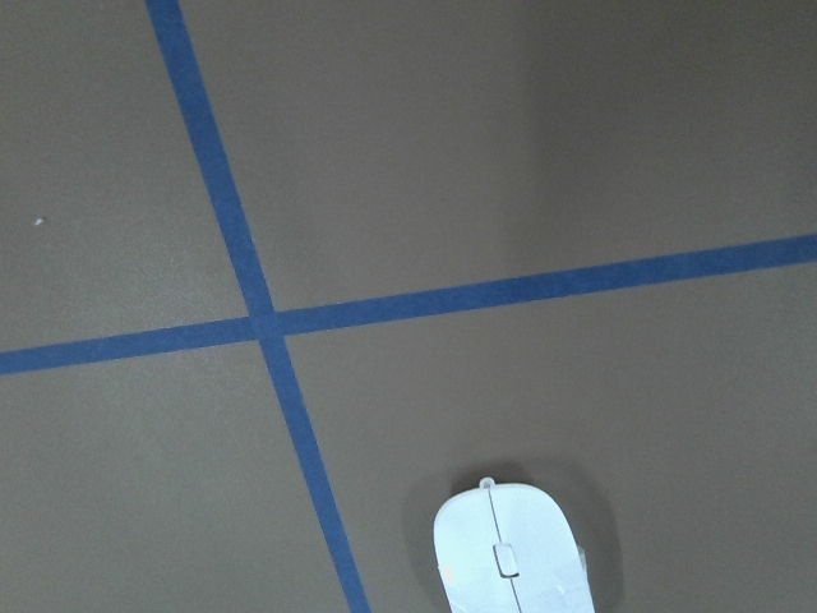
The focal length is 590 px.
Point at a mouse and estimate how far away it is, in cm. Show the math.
Pixel: (508, 554)
Opposite edges: (434, 544), (576, 544)
Apparent size = 576 - 434 = 142 px
Real size ≈ 5.8 cm
Depth = focal length * real size / apparent size = 590 * 5.8 / 142 = 24.1 cm
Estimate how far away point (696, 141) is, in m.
0.188
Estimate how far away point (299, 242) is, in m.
0.212
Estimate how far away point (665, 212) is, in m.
0.199
